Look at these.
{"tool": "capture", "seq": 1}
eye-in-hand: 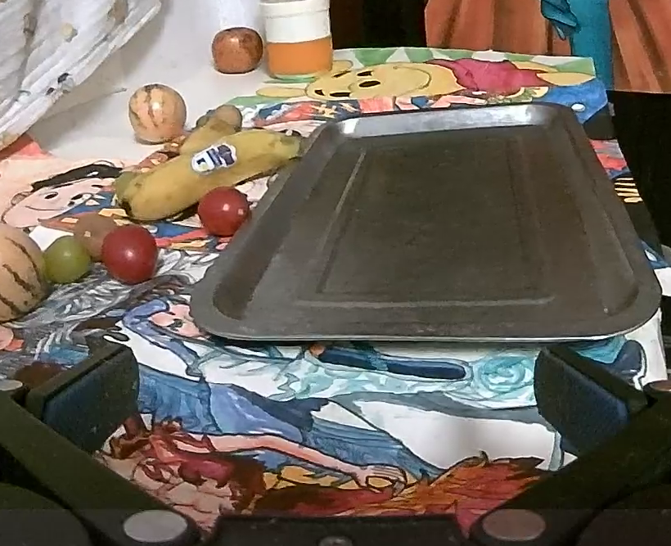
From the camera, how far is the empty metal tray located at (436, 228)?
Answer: I'd say 32.7 cm.
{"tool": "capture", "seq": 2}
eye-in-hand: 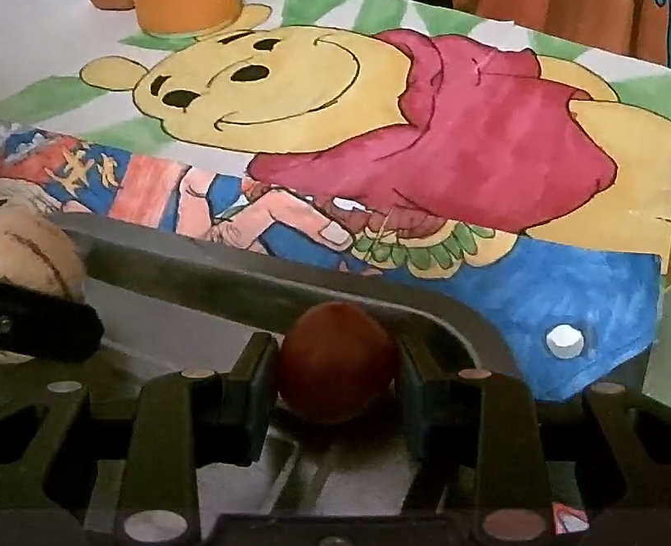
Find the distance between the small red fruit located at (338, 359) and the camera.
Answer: Close to 14.0 cm.
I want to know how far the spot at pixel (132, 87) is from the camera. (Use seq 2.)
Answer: The spot at pixel (132, 87) sits about 33.9 cm away.
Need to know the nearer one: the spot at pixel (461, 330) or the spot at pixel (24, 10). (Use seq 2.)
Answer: I'd say the spot at pixel (461, 330).
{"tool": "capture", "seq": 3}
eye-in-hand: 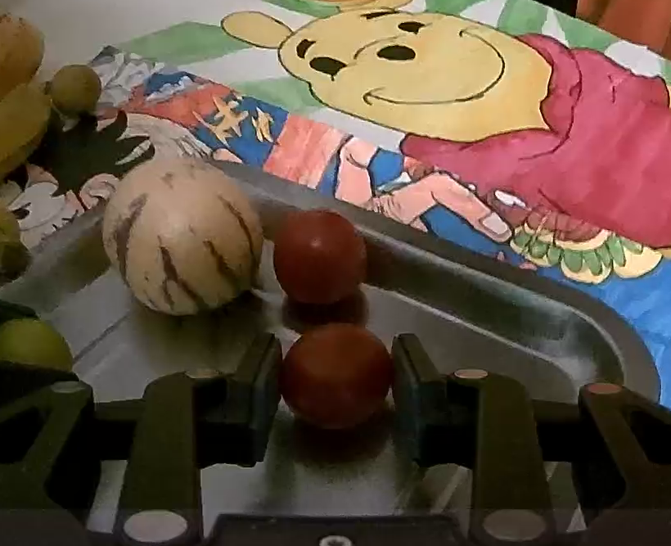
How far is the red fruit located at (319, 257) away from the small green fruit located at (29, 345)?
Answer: Close to 8.9 cm.
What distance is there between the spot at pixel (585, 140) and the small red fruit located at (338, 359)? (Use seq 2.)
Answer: Approximately 20.4 cm.
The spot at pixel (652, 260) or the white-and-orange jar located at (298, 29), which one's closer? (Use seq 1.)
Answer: The spot at pixel (652, 260) is nearer.
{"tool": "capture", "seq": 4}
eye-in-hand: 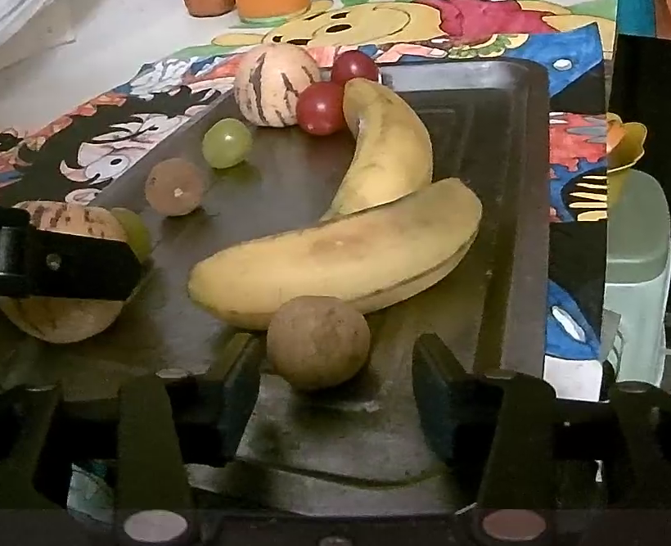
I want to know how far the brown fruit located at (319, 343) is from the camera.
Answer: 16.1 cm or so.
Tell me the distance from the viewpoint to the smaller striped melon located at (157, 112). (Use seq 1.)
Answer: The smaller striped melon located at (157, 112) sits about 48.9 cm away.
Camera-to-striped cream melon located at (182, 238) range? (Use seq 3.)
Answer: Looks like 17.1 cm.
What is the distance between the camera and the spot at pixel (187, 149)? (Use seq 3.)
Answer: About 26.2 cm.
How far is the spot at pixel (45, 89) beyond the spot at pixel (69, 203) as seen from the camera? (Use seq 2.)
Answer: Around 9.9 cm deeper.
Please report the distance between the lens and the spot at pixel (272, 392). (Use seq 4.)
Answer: It's about 17.5 cm away.
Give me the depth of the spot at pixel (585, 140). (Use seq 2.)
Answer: Depth: 27.9 cm.
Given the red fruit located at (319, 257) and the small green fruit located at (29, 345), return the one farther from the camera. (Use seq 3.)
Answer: The red fruit is deeper.
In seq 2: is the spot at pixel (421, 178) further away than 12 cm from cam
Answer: yes
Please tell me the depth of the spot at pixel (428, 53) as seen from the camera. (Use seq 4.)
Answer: 37.1 cm from the camera.
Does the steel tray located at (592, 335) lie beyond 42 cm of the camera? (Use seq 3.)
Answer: no
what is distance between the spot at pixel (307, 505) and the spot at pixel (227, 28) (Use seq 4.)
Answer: Just about 54.3 cm.
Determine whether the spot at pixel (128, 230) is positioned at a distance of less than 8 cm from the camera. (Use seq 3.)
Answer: no
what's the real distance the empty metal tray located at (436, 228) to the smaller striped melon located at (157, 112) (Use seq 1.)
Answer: I'd say 28.4 cm.
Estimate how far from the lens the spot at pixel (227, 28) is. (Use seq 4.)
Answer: Maybe 57.5 cm.
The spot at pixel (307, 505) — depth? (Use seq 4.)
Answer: The camera is 13.3 cm from the spot at pixel (307, 505).
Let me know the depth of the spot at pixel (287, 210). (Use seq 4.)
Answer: That's 26.1 cm.
